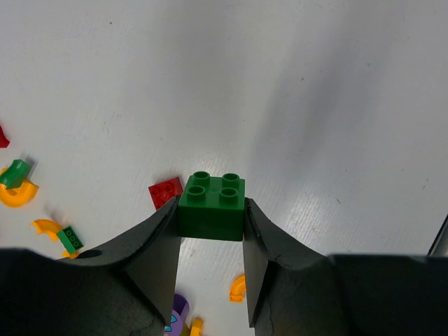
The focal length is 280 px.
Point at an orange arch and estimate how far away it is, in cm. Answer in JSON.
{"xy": [17, 196], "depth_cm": 33.6}
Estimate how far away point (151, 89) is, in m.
0.309
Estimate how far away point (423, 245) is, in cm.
29.2
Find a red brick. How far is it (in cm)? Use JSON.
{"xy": [166, 192], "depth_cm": 30.2}
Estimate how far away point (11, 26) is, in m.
0.322
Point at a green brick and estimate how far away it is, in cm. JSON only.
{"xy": [211, 199], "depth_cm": 13.4}
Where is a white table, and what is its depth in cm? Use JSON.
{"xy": [329, 84], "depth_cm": 28.6}
